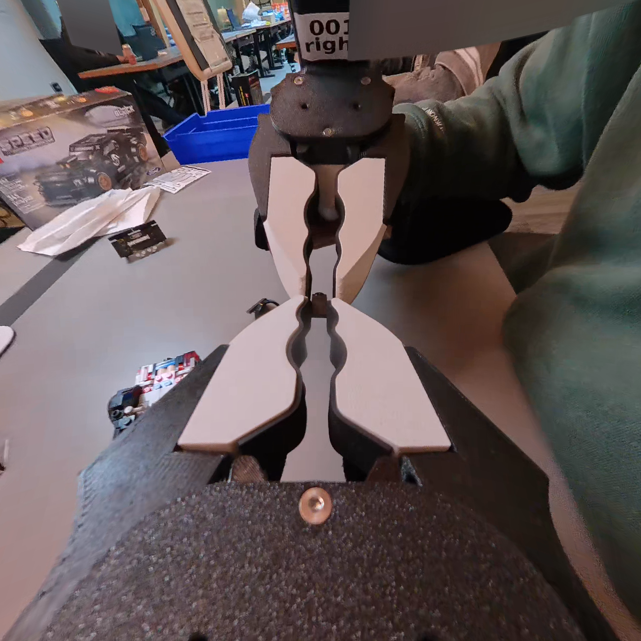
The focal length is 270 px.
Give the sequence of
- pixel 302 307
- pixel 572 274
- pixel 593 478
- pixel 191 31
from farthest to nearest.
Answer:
pixel 191 31
pixel 572 274
pixel 593 478
pixel 302 307

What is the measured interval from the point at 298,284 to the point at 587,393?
0.560 feet

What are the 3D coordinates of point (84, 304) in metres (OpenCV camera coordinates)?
(-0.290, -0.020, 0.330)

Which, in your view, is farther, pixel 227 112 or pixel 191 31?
pixel 191 31

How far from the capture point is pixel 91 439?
0.215m

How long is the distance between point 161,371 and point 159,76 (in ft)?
11.223

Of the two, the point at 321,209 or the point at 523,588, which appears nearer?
the point at 523,588

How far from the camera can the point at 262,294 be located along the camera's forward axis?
30.5 centimetres

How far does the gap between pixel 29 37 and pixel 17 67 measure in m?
0.575

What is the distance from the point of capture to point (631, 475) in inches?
4.81

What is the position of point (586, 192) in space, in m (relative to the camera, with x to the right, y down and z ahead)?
(0.175, -0.084, 0.177)

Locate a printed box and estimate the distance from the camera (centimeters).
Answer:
(69, 152), 45.2 centimeters

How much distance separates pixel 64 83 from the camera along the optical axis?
434.8cm

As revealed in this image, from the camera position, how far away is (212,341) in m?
0.268

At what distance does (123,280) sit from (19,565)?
0.287 meters

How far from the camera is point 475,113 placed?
247 millimetres

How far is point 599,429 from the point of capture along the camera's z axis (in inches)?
5.48

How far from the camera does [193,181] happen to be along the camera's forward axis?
0.543 metres
